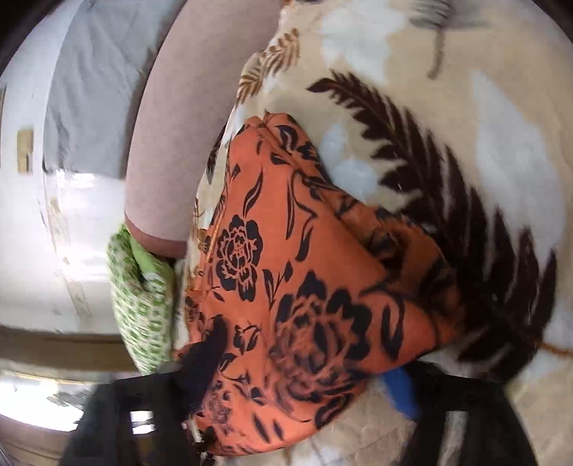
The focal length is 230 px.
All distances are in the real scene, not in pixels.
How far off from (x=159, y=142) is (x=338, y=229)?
0.47 m

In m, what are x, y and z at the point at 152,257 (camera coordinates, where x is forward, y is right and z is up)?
(0.567, -0.375, -0.060)

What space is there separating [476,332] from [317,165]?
5.03 inches

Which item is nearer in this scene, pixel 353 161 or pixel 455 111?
pixel 455 111

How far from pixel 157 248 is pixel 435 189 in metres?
0.63

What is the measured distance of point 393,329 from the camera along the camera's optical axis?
0.219 feet

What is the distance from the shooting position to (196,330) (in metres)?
0.25

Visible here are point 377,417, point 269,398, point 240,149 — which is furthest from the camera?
point 240,149

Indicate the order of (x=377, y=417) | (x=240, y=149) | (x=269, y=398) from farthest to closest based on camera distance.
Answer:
1. (x=240, y=149)
2. (x=269, y=398)
3. (x=377, y=417)

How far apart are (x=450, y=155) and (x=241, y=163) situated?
16.8cm

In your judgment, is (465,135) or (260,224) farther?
(260,224)

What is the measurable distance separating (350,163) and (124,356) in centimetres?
143.7

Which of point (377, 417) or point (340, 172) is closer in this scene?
point (377, 417)

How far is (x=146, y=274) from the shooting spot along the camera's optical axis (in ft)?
1.74

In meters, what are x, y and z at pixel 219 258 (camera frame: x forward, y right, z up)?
(0.224, -0.067, -0.025)

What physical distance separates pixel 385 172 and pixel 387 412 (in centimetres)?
13.2

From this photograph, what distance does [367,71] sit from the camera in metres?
0.12

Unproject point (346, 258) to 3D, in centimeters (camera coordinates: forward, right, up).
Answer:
(9.2, 2.4, -1.0)

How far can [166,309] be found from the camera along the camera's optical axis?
51.5 centimetres

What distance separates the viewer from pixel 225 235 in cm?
21.7

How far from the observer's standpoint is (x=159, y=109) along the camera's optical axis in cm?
38.1

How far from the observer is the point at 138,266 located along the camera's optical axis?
22.80 inches

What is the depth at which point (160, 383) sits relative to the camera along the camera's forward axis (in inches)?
2.59
